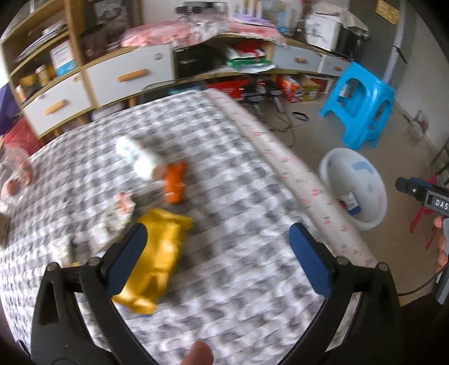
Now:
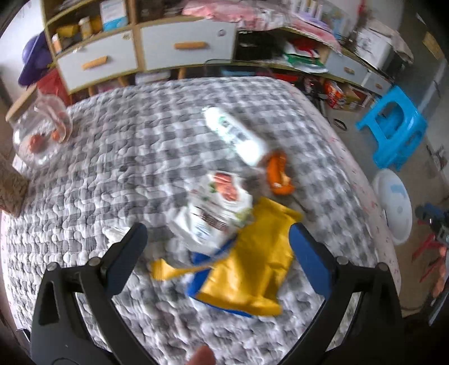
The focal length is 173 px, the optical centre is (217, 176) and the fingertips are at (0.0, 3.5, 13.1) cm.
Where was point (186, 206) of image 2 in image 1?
[100, 223]
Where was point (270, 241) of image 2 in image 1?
[152, 247]
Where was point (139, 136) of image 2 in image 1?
[76, 172]
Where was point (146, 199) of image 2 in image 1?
[78, 221]
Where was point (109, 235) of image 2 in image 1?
[54, 250]
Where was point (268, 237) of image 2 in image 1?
[150, 244]
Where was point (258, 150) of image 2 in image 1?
[148, 167]
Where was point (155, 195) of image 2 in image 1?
[84, 217]
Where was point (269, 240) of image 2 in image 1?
[152, 247]
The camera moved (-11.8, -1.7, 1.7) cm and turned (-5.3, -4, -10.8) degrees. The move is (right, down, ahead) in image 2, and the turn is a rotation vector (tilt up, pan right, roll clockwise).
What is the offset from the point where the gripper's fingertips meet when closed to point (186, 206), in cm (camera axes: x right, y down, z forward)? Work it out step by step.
Match in image 1: (100, 223)
Lens distortion: too large to triangulate
Estimated depth ≈ 19.4 cm
Right of the camera = (x - centre x) * depth / focal length = (186 - 217) * 19.4 / 173 = -3.5 cm
Down from the camera = (y - centre y) * depth / focal length = (206 - 176) * 19.4 / 173 = 3.4 cm
From the fingertips = (right, down, depth) - fingertips = (-3.5, 3.4, 19.4) - (0.0, 3.5, 13.1) = (-3.5, -0.1, 6.3) cm
Between the fingers? no
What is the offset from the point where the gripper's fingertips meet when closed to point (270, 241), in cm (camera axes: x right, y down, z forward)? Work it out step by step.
Match in image 1: (152, 247)
Lens distortion: too large to triangulate
Estimated depth ≈ 15.2 cm
Right of the camera ≈ 5.0 cm
Down from the camera ≈ 6.2 cm
From the fingertips = (right, down, depth) - fingertips = (5.0, 6.2, 15.2) - (0.0, 3.5, 13.1) = (5.0, 2.7, 2.1) cm
Between the fingers? no
